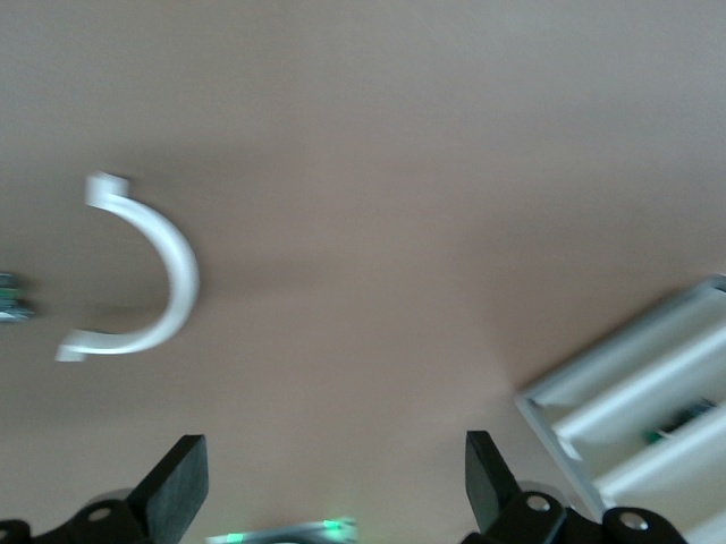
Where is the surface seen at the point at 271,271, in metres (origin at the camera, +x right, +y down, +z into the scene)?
(-0.096, -0.006, 0.447)

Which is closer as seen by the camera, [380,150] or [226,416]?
[380,150]

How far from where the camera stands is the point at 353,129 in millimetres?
400

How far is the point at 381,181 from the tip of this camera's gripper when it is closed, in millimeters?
302

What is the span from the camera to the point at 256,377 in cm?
49.8

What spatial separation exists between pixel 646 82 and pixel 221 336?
492mm

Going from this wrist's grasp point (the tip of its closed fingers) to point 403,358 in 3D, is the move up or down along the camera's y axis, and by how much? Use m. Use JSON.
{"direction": "down", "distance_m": 0.033}

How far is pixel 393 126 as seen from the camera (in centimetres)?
40.3

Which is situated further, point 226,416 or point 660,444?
point 226,416

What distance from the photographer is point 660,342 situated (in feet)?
1.648

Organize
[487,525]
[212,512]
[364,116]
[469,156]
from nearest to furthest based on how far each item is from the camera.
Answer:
[487,525]
[364,116]
[469,156]
[212,512]

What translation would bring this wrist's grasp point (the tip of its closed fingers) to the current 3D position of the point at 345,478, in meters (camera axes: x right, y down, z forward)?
(-0.018, 0.206, 0.417)

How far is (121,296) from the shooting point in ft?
1.438

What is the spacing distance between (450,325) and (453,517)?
331mm

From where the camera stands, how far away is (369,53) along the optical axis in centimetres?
37.6

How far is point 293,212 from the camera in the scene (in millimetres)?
425

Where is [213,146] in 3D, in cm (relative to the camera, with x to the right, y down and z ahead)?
(-13.6, -11.6, 39.1)

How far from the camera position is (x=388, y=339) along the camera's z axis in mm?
499

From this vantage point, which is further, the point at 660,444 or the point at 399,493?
the point at 399,493

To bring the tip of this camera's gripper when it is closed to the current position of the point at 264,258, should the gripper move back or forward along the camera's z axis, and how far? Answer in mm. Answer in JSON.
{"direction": "forward", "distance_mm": 277}

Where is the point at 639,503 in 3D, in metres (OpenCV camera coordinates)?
(0.259, 0.216, 0.414)

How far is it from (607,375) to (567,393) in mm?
50

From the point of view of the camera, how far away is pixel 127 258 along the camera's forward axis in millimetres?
424

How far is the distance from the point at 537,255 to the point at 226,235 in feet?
1.070

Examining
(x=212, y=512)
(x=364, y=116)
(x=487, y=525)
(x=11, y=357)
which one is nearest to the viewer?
(x=487, y=525)

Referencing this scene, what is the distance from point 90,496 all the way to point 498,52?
678 millimetres

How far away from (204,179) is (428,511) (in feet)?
1.774
